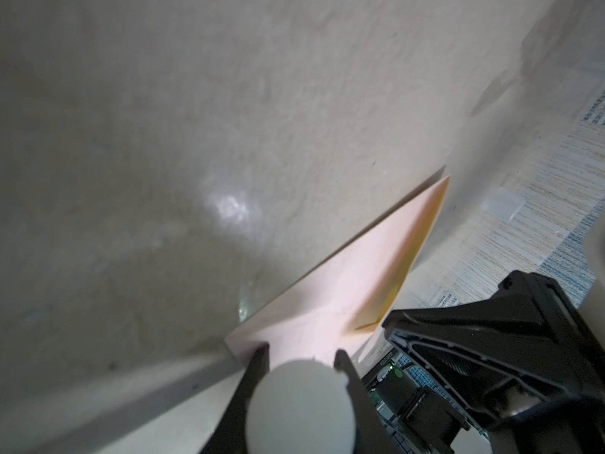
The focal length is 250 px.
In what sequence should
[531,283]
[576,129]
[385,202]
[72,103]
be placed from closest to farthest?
[72,103]
[385,202]
[531,283]
[576,129]

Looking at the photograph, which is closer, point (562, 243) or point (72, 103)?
point (72, 103)

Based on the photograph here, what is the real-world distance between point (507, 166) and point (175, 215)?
11.10 inches

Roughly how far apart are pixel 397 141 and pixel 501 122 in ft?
0.355

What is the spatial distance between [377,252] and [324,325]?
0.044 meters

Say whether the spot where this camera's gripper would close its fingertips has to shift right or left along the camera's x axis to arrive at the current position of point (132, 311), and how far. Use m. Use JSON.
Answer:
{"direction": "left", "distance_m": 0.032}

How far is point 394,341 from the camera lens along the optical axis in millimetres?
164

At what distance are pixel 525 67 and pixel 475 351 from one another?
13.0 cm

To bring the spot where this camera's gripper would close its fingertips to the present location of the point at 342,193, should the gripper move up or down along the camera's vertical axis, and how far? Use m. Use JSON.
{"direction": "up", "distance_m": 0.057}

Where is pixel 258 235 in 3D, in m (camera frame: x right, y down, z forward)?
(-0.011, 0.002, 0.061)

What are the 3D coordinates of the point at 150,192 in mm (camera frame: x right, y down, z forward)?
(-24, -5, 39)

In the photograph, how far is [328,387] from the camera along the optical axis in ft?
0.195

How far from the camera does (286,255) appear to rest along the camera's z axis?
0.240 ft

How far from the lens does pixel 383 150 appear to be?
2.84 inches

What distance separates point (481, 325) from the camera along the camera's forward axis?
14.8 cm

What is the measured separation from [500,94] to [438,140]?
0.045 metres

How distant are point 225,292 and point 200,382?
3.8 cm

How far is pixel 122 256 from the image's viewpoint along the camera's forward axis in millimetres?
42

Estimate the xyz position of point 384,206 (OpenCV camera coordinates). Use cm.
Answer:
(3.0, -0.8, 9.5)

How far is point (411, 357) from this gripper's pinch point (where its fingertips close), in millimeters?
100

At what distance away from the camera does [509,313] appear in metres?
0.147

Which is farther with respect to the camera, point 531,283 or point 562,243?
point 562,243

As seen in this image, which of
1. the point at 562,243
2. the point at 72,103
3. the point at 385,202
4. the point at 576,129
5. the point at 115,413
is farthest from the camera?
the point at 562,243

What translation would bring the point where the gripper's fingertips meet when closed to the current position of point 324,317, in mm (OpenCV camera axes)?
(11, -9, 24)

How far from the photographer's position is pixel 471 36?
69mm

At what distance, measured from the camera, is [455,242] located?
0.281 meters

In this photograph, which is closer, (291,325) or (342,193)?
(342,193)
